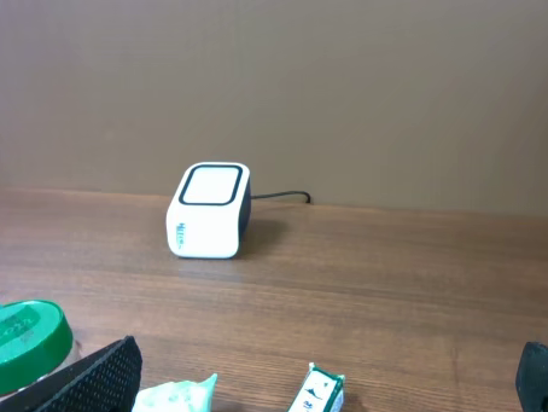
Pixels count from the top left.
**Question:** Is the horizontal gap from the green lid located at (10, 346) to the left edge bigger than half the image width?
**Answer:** No

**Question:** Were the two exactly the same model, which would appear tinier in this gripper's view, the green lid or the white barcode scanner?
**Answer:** The white barcode scanner

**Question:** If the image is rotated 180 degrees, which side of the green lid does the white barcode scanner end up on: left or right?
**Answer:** Left

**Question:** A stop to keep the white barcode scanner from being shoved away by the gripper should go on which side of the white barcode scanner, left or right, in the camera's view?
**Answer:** Left

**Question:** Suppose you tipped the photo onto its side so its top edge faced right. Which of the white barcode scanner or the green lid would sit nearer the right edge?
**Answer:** The white barcode scanner

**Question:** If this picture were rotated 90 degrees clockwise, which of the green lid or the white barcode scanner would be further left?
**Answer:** The green lid

